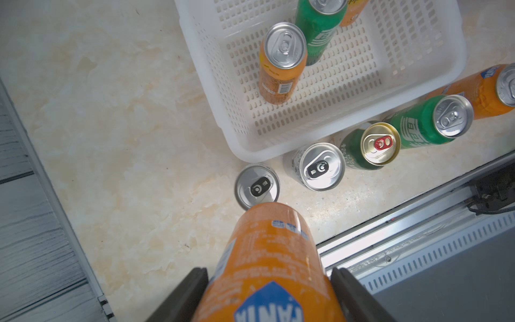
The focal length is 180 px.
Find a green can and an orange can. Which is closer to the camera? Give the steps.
Green can: at (435, 121), depth ≈ 24.0 cm
Orange can: at (269, 283), depth ≈ 6.5 cm
Compare the depths: 6.5 < 24.0
Closer to the camera: orange can
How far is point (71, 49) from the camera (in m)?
0.337
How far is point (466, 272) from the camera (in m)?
0.361
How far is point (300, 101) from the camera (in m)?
0.343
